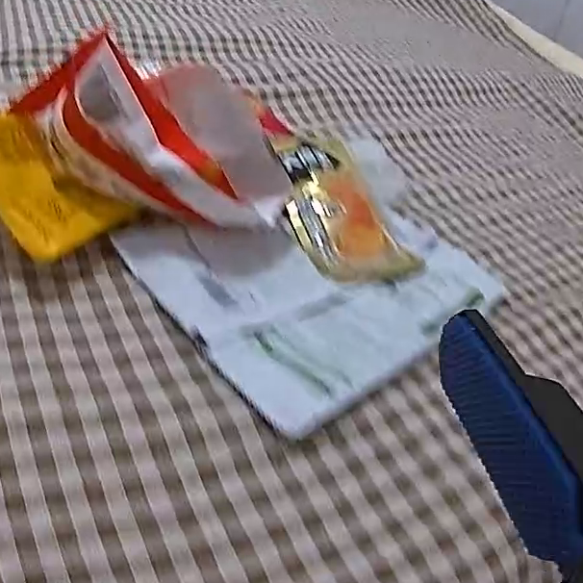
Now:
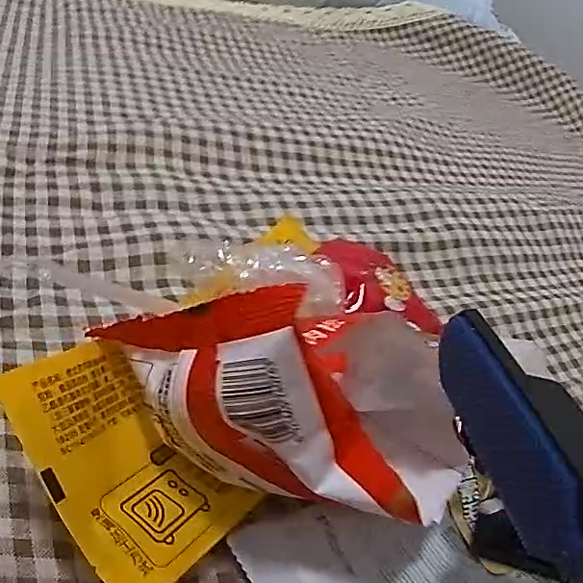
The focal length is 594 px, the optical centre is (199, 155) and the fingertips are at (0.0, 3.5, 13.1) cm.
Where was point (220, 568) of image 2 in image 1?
[108, 261]
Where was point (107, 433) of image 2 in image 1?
[22, 167]
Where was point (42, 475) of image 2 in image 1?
out of view
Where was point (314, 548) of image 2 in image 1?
[173, 243]
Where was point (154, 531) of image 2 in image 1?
[54, 218]
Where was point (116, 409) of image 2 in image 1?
[29, 156]
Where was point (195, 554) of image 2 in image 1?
[84, 234]
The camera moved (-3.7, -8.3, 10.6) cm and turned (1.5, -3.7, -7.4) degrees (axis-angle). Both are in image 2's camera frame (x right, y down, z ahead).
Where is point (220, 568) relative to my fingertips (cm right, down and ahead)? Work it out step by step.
In image 1: (108, 261)
Lens distortion: too large to triangulate
Depth: about 15.8 cm
Right of the camera: about 0.7 cm
Down from the camera: about 13.3 cm
Offset = (right, down, depth) - fingertips = (0.7, 13.3, 15.8) - (0.0, 3.5, 13.1) = (0.7, 9.8, 2.7) cm
Between the fingers? no
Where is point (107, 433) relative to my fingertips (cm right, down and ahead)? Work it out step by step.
In image 1: (22, 167)
Lens distortion: too large to triangulate
Depth: about 16.1 cm
Right of the camera: about -2.7 cm
Down from the camera: about 8.3 cm
Offset = (right, down, depth) - fingertips = (-2.7, 8.3, 16.1) - (0.0, 3.5, 13.1) = (-2.7, 4.8, 3.0) cm
Between the fingers? no
